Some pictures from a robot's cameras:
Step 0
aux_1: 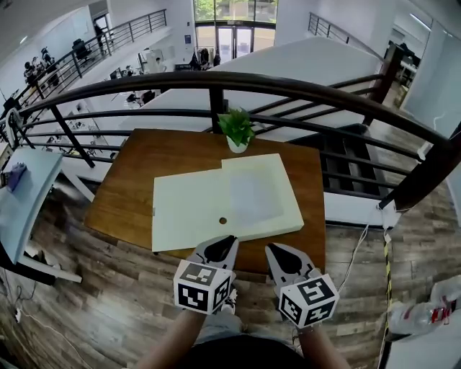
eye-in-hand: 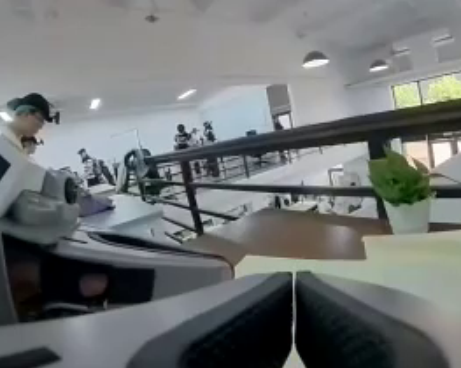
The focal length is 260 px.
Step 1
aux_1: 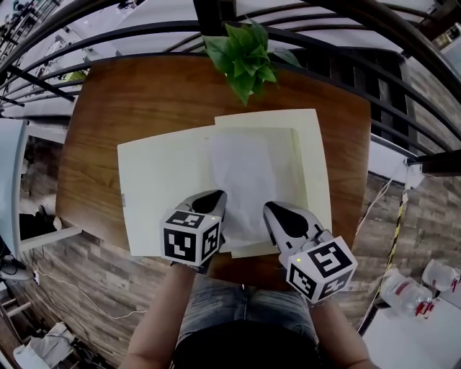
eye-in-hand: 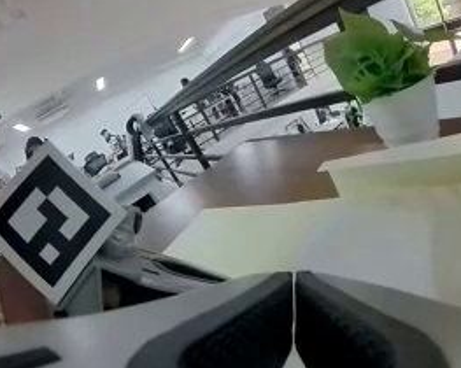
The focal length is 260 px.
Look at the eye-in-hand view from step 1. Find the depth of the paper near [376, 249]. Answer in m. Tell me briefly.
From where the picture was taken, the paper near [376, 249] is about 0.22 m away.

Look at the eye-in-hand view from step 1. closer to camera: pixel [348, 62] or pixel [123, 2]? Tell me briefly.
Checking pixel [348, 62] against pixel [123, 2], the one with less depth is pixel [348, 62].

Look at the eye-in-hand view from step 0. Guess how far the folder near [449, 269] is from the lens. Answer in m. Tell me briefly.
The folder near [449, 269] is at a depth of 0.35 m.

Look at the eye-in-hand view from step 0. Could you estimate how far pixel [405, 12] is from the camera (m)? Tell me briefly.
The range from the camera to pixel [405, 12] is 3.93 m.

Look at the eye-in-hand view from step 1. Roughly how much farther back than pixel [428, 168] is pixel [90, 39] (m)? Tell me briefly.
Relative to pixel [428, 168], pixel [90, 39] is further back by 3.38 m.

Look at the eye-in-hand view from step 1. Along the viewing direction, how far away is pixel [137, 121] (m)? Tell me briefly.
Seen from the camera, pixel [137, 121] lies at a depth of 2.42 m.

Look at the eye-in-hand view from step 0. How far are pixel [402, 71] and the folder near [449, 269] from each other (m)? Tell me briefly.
Taking depth into account, pixel [402, 71] and the folder near [449, 269] are 6.20 m apart.

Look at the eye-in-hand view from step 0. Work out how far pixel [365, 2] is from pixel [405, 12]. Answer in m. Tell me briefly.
The distance of pixel [365, 2] from pixel [405, 12] is about 1.03 m.

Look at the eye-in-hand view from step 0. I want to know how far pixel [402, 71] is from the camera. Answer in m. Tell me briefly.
The camera is separated from pixel [402, 71] by 4.76 m.

